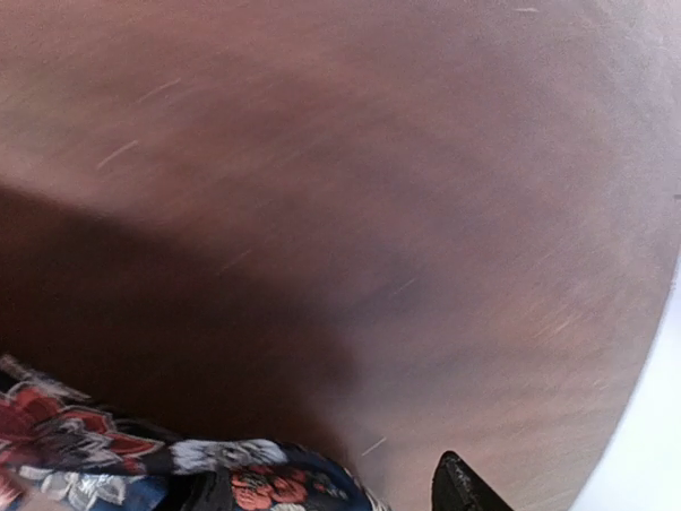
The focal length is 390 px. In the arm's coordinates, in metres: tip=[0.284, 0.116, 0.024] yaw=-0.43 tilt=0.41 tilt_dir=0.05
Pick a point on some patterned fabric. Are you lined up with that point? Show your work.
Patterned fabric: at (31, 430)
Spot straight below the gripper: (320, 456)
Gap right in the picture ≈ -0.069 m
Gap up in the picture ≈ 0.028 m
Picture right, in the arm's axes = (cos(yaw), sin(yaw)) = (cos(-0.43), sin(-0.43)) = (0.909, -0.417)
Picture up, in the arm's axes = (-sin(yaw), cos(yaw)) = (0.417, 0.909)
Move = gap right × picture right + gap up × picture up = -0.069 × (0.909, -0.417) + 0.028 × (0.417, 0.909) = (-0.051, 0.054) m
Goal = tip + move = (0.284, 0.116) + (-0.051, 0.054) = (0.233, 0.170) m
Length of the move = √((-0.051)² + 0.054²) = 0.074 m
Lined up (within 0.02 m)? 0.074 ≥ 0.02, so no
